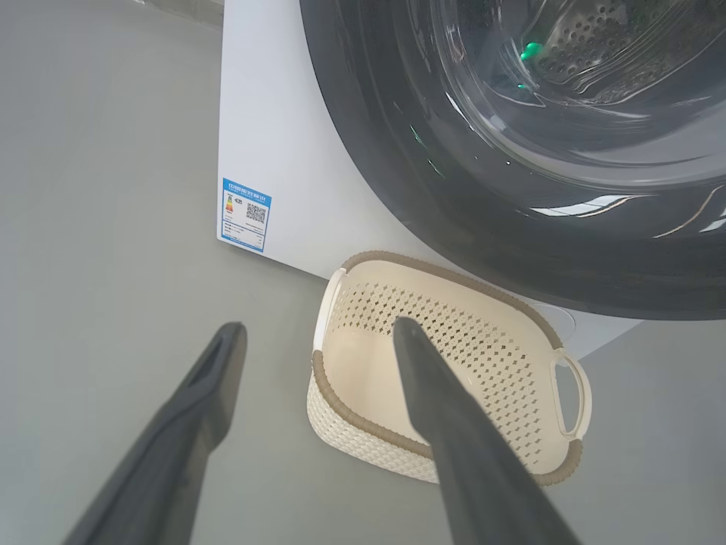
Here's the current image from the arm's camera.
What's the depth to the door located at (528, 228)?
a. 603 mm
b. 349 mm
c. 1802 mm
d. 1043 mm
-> b.
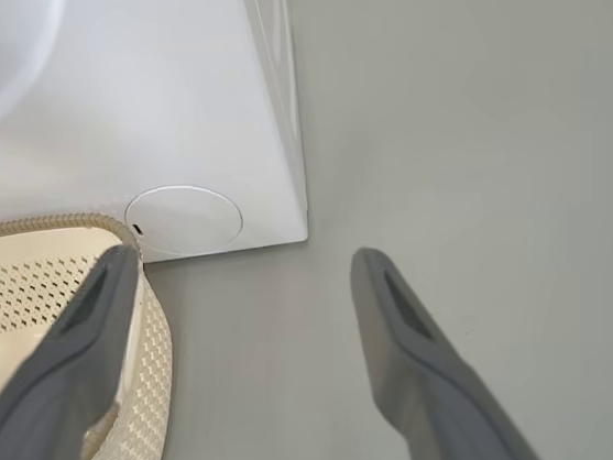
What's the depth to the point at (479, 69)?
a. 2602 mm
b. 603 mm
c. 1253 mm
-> b.
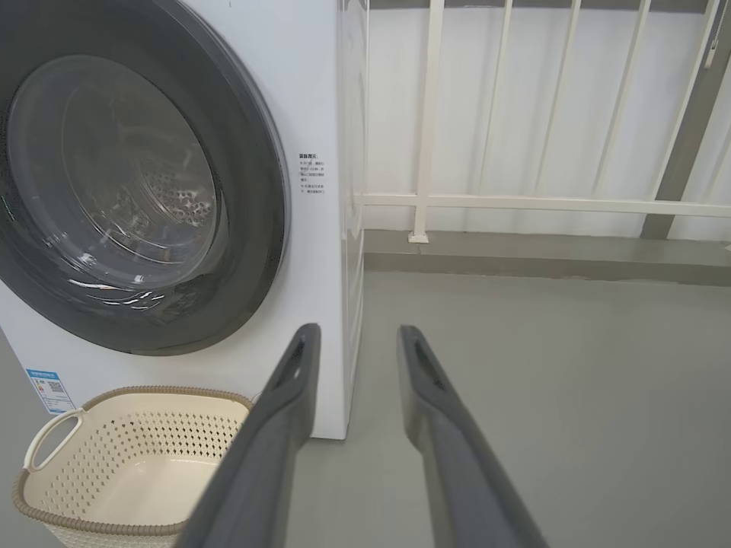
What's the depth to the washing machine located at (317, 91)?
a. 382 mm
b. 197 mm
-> a.
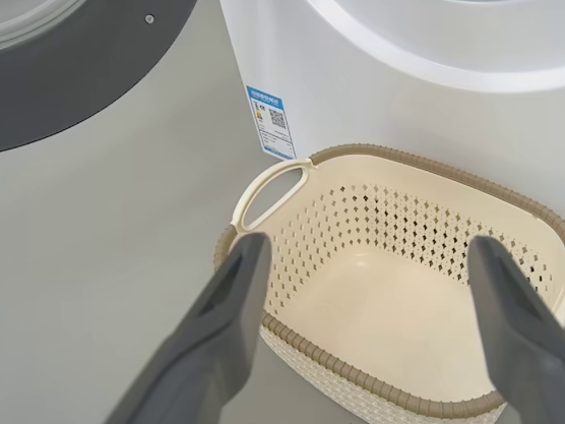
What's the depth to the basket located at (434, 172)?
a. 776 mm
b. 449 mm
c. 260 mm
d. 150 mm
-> b.
